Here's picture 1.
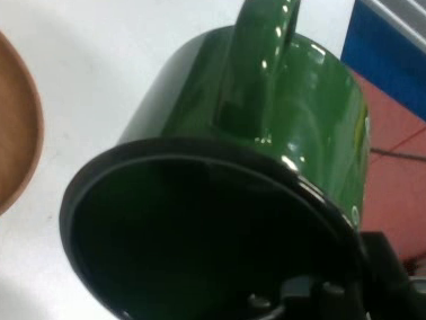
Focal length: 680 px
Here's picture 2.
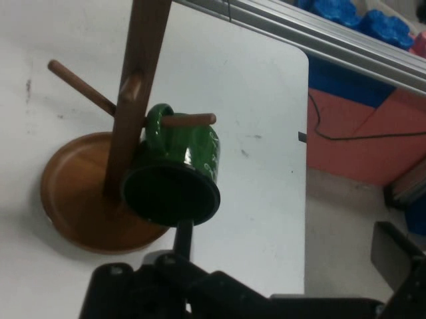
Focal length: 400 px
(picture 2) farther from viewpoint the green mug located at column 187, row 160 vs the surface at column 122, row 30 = surface at column 122, row 30
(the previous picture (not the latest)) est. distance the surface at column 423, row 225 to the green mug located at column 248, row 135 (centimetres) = 120.6
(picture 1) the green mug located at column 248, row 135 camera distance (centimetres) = 14.8
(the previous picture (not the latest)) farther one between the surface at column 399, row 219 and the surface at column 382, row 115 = surface at column 399, row 219
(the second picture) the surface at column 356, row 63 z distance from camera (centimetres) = 96.2
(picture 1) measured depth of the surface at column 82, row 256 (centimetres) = 18.9
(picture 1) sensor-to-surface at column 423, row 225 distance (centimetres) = 128.2
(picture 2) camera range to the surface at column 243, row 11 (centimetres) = 88.1
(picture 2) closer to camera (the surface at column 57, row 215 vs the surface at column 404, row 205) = surface at column 57, row 215
